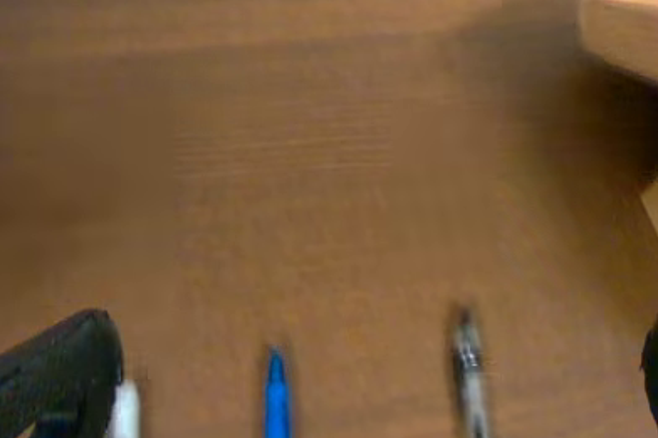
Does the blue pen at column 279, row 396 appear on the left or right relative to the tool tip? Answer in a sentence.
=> Aligning the TCP with the blue pen at column 279, row 396 requires a shift to the left.
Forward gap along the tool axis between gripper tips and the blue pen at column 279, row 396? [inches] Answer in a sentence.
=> The approach-axis offset between the TCP and the blue pen at column 279, row 396 is 4.5 inches.
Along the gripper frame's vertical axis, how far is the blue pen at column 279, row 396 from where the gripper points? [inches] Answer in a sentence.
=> The TCP, moving up or down in gripper coordinates to center on the blue pen at column 279, row 396, needs to go 6.2 inches down.
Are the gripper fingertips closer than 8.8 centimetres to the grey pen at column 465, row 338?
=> no
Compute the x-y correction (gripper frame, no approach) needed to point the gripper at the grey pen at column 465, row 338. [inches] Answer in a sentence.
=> The in-plane displacement from the gripper axis to the grey pen at column 465, row 338 amounts to 1.6 inches right and 5.7 inches down.
